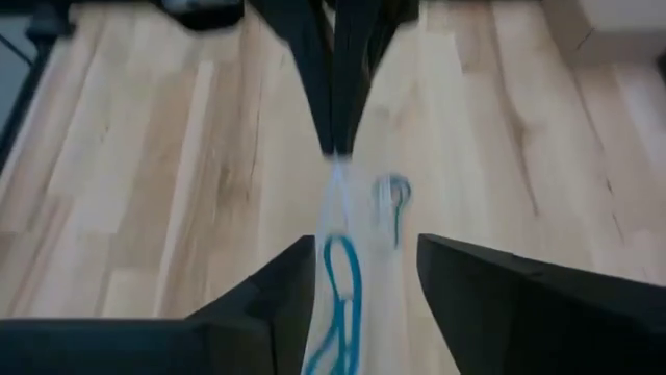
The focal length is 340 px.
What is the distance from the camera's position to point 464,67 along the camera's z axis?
39.4cm

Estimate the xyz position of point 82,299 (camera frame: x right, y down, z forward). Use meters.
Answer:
(-0.225, 0.098, 0.298)

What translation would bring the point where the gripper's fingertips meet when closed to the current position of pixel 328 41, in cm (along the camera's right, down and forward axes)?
(-1.3, -8.0, 3.2)

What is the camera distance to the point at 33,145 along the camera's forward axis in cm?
36.0

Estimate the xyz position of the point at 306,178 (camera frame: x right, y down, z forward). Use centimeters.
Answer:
(-2.8, -1.0, 34.2)

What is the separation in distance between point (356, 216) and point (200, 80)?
244 millimetres

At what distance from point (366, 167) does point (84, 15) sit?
1.387ft

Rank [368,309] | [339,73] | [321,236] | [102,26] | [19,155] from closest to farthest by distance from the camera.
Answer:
1. [339,73]
2. [368,309]
3. [321,236]
4. [19,155]
5. [102,26]

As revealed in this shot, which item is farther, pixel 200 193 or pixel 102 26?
pixel 102 26

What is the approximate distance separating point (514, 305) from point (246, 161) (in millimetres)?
316

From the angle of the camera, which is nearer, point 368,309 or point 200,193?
point 368,309

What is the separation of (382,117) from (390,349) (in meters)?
0.230

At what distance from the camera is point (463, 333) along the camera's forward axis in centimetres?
7.4

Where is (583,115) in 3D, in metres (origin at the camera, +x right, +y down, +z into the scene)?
(0.273, -0.081, 0.367)

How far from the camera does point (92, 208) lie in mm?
331

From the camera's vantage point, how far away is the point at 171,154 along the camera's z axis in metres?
0.354

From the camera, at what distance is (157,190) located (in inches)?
13.35

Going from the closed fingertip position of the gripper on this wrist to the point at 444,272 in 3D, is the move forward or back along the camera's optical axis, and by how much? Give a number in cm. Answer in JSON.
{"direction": "back", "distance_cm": 2.5}

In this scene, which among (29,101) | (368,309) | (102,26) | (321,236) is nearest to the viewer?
(368,309)

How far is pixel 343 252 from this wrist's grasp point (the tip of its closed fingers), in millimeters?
207

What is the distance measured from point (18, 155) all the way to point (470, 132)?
48.3 cm

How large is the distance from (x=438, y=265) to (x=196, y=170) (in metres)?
0.313

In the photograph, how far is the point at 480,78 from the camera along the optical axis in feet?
1.272

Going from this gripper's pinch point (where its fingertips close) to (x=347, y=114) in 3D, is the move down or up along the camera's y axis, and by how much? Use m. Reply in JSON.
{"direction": "up", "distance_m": 0.048}

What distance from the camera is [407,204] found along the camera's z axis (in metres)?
0.329

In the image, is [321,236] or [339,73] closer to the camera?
[339,73]

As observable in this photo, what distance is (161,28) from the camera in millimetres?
425
